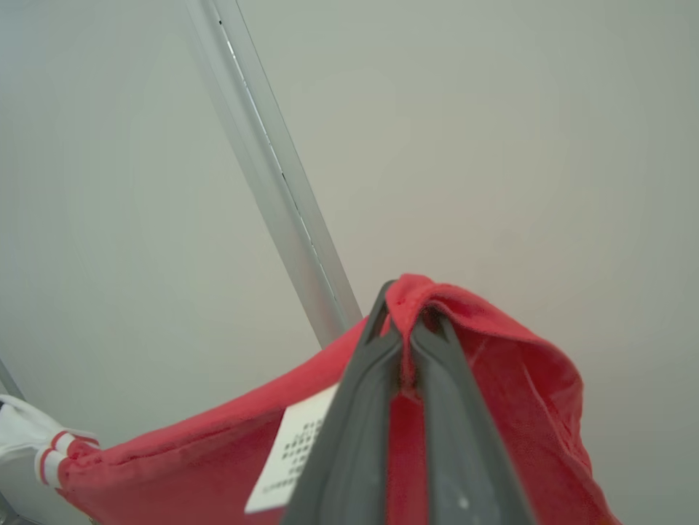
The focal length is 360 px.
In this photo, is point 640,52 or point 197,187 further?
point 197,187

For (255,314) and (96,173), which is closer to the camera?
(255,314)

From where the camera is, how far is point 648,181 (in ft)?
0.881

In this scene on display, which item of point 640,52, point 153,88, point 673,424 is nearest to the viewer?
point 640,52

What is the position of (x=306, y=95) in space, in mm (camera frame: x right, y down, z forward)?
(-44, -175, 384)

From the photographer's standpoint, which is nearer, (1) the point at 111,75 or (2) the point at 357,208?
(2) the point at 357,208

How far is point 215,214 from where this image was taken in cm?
48.4

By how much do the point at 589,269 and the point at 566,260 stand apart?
2.2 centimetres

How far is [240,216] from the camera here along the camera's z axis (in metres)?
0.465

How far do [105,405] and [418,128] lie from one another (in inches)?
30.53

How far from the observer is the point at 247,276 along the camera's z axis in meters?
0.493

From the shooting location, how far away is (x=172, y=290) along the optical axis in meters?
0.562

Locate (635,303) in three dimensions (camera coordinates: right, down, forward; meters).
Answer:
(0.262, 0.038, 0.297)

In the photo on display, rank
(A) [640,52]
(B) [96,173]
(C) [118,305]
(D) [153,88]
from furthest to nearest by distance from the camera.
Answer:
1. (C) [118,305]
2. (B) [96,173]
3. (D) [153,88]
4. (A) [640,52]

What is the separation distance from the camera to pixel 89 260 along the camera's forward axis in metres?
0.625

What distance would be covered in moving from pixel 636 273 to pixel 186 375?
24.81 inches

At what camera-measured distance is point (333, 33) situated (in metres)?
0.352

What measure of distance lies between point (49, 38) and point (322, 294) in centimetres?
51.7

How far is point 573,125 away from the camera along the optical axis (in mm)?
283

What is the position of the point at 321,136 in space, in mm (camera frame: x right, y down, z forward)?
(-28, -134, 389)

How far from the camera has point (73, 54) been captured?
1.673ft

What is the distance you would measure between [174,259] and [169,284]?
4.3 centimetres

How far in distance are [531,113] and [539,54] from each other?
47mm
